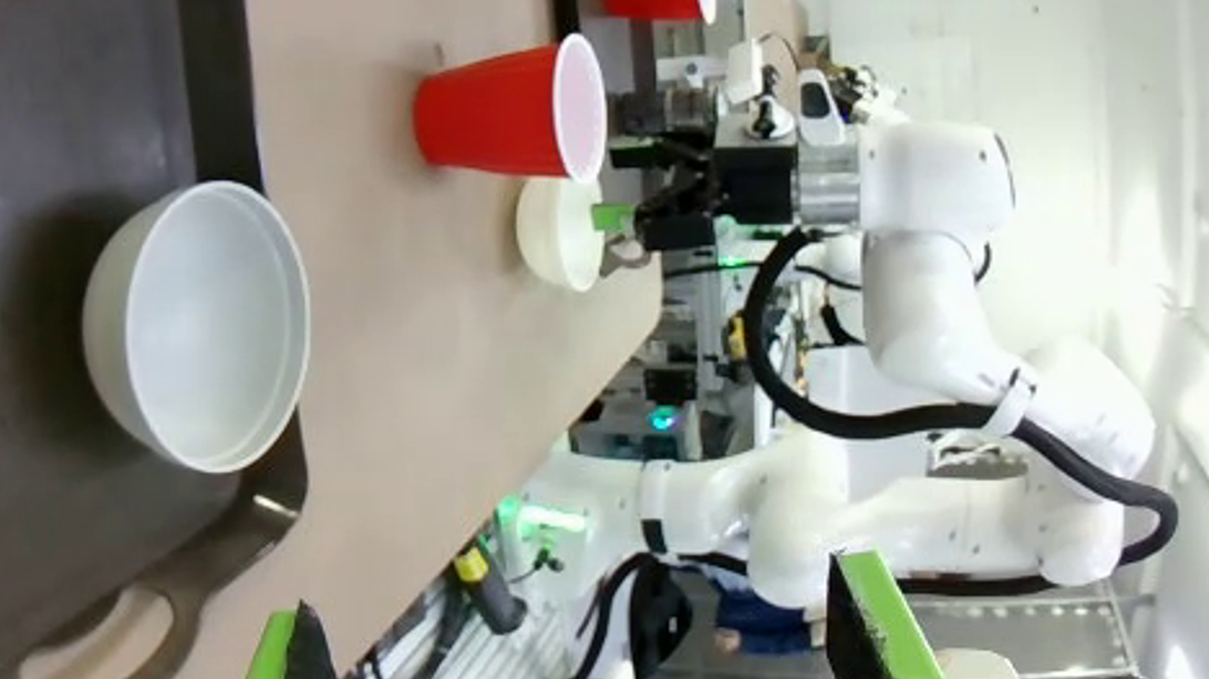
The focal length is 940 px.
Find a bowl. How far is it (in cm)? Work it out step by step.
Position in the image: (195, 303)
Edges: (196, 187), (196, 468)
Size in pixels = 468 - 187 = 281 px
Physical size ≈ 11.0 cm
Distance = focal length · physical size / size in pixels = 940 · 11.0 / 281 = 36.8 cm
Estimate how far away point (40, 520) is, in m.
0.330
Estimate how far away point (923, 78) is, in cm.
477.2
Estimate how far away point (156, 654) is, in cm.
32.7
